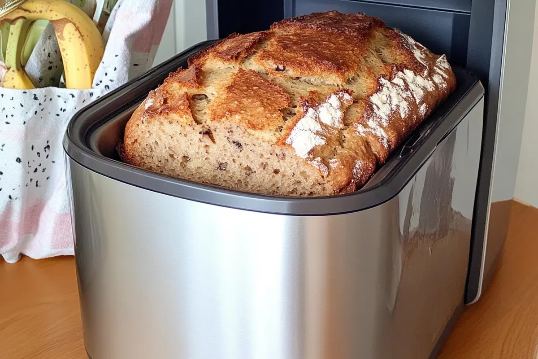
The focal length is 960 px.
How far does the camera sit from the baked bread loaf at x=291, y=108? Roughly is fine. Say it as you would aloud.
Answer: Fifty-two centimetres
